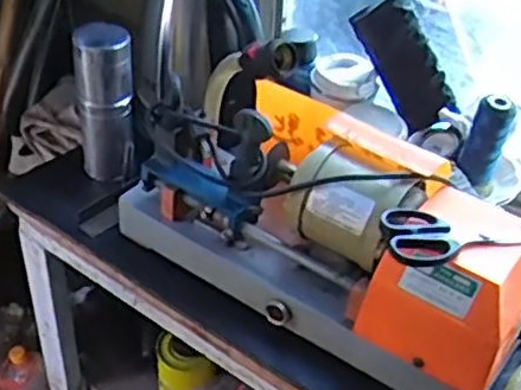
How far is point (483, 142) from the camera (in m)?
0.82
